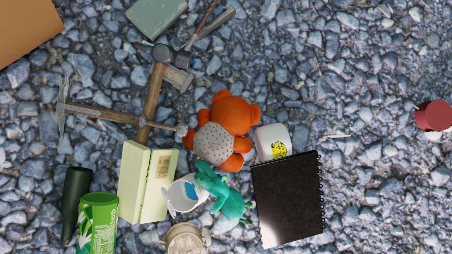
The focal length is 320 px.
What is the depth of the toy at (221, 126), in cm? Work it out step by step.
Edge pixels: (241, 98), (207, 162)
Real size parallel to the image plane ≈ 17.2 cm
Apparent size = √((241 - 207)² + (162 - 98)²) = 72 px
Depth = focal length · real size / apparent size = 320 · 17.2 / 72 = 76.4 cm
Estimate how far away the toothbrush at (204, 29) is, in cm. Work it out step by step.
Edge pixels: (177, 50), (234, 8)
Real size parallel to the image plane ≈ 17.7 cm
Apparent size = √((234 - 177)² + (50 - 8)²) = 71 px
Depth = focal length · real size / apparent size = 320 · 17.7 / 71 = 79.8 cm
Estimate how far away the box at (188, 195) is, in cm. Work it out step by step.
Edge pixels: (168, 210), (207, 191)
Real size parallel to the image plane ≈ 9.6 cm
Apparent size = √((207 - 168)² + (210 - 191)²) = 43 px
Depth = focal length · real size / apparent size = 320 · 9.6 / 43 = 71.4 cm
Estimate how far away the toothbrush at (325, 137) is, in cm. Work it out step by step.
Edge pixels: (319, 137), (350, 136)
Real size parallel to the image plane ≈ 7.2 cm
Apparent size = √((350 - 319)² + (137 - 136)²) = 31 px
Depth = focal length · real size / apparent size = 320 · 7.2 / 31 = 74.3 cm
